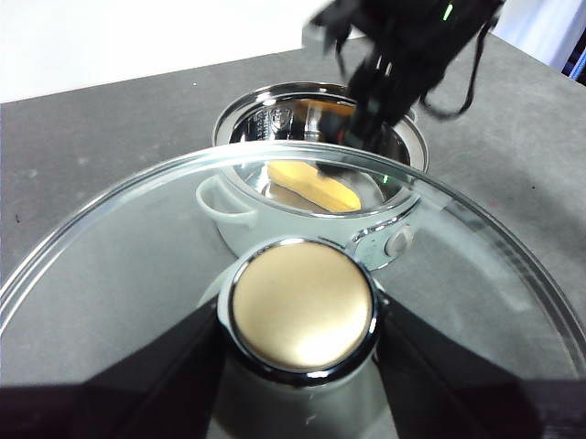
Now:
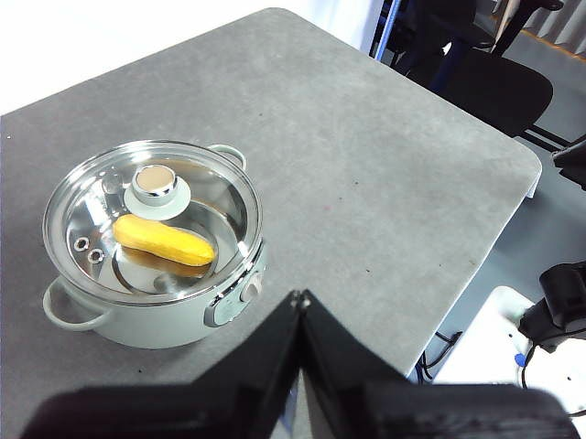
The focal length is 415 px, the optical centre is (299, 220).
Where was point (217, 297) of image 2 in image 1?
[361, 232]
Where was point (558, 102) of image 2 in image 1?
out of view
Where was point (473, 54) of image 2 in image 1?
out of view
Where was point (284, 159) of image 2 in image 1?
[449, 148]
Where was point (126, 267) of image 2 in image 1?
[274, 192]
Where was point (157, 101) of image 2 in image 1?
[328, 79]
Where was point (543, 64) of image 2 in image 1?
out of view
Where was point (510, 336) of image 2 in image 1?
out of view
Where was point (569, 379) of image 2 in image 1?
out of view
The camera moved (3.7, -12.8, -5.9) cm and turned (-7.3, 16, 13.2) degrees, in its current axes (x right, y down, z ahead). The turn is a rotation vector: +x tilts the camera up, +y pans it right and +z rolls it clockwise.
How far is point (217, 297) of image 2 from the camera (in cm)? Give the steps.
Same point in image 1: (361, 232)
Lens distortion: small
Without the rotation = (361, 232) rotated by (7.3, -16, -13.2) degrees = (240, 178)
Shift in y = 178 - 297 = -119 px
Pixels from centre = 178 - 220 = -42 px
Depth = (focal length * move down - pixels from centre * move ahead) / shift = (415 * (-12.8) - (-42) * (-5.9)) / (-119) = (-5312 - 247.8) / (-119) = -5559.8 / (-119) = 46.7 cm
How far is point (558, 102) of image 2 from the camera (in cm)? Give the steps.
Same point in image 1: out of view, so can't triangulate
Depth by eye ≈ 234.2 cm
